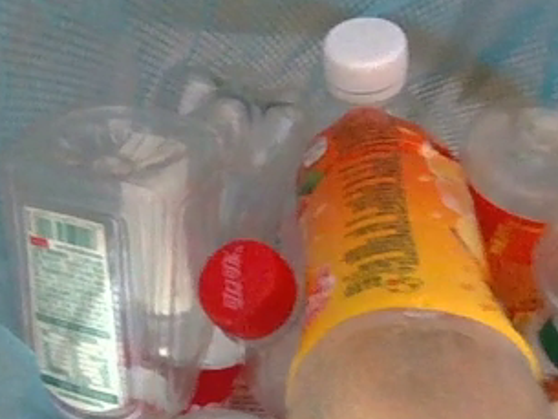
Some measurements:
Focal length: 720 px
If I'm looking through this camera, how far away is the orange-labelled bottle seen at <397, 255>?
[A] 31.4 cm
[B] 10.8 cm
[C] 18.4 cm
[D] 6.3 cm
C
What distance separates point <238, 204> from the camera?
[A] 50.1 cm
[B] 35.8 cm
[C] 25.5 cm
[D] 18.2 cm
C
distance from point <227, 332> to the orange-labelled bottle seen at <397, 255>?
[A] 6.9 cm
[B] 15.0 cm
A
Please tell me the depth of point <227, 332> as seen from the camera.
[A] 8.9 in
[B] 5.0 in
A
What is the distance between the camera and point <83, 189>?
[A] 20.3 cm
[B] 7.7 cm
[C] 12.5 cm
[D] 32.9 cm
A
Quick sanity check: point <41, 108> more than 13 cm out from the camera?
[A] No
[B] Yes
B
